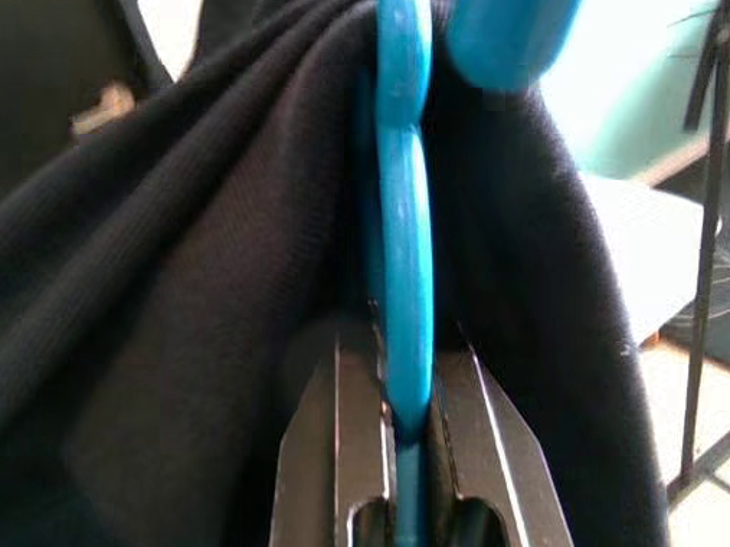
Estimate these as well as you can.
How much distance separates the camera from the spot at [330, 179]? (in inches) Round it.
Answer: Depth: 3 in.
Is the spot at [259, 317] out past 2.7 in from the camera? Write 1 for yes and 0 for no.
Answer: 1
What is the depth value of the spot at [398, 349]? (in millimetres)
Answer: Estimated at 75 mm.
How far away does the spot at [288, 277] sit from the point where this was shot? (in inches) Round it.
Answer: Close to 3 in.
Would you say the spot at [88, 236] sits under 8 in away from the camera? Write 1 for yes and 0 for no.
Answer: 1
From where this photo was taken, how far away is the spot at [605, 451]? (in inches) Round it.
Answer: It's 4 in away.
